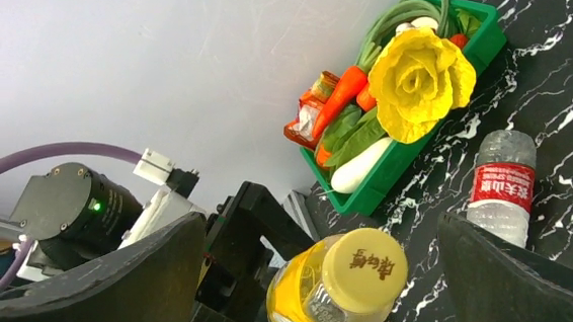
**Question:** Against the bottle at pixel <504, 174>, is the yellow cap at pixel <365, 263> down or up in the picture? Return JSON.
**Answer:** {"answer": "down"}

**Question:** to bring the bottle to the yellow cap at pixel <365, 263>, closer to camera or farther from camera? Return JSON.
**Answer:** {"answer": "closer"}

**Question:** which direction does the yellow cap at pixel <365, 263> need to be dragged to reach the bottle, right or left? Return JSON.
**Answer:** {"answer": "right"}

